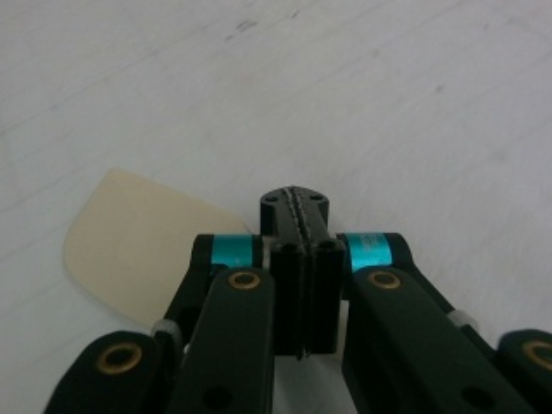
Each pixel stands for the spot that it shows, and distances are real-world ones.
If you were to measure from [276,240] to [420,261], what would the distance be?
0.156ft

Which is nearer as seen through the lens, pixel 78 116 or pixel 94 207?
pixel 94 207

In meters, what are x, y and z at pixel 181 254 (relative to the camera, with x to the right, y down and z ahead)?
(-0.029, 0.015, 0.114)

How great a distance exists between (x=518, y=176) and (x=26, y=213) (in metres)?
0.16

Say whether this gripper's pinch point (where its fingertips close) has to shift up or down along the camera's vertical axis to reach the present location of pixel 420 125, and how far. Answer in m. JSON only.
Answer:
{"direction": "up", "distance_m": 0.033}

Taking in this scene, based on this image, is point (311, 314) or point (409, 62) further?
point (409, 62)

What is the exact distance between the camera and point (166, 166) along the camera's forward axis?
0.424 feet

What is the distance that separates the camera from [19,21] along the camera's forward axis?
18.4cm

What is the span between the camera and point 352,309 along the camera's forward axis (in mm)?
72

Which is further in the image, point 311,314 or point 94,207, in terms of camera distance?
point 94,207

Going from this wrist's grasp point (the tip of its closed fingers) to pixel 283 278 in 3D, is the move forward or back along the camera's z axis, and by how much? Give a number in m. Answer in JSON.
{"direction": "back", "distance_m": 0.037}

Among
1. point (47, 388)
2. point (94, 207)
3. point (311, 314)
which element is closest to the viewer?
point (311, 314)

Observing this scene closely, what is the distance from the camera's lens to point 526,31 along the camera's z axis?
0.460 ft

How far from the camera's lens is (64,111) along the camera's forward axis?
0.15 metres

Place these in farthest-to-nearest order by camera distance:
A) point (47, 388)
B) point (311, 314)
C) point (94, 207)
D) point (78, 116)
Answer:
point (78, 116) → point (94, 207) → point (47, 388) → point (311, 314)

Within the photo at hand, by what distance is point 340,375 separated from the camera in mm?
86

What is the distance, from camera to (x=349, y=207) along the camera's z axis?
115mm

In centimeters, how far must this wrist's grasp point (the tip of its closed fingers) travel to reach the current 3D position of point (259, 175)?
2.1

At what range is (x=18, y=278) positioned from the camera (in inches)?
4.58

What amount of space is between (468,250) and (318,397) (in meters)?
0.06

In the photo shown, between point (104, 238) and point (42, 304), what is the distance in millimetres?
27

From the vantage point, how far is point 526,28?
14.1 centimetres

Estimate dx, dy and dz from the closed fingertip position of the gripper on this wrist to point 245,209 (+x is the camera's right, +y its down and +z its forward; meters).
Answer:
(-0.011, -0.006, 0.005)

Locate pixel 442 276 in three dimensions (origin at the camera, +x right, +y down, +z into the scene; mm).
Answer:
(44, 19, 103)

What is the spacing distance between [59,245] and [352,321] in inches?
3.91

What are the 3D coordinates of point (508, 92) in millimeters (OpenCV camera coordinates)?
(76, -38, 128)
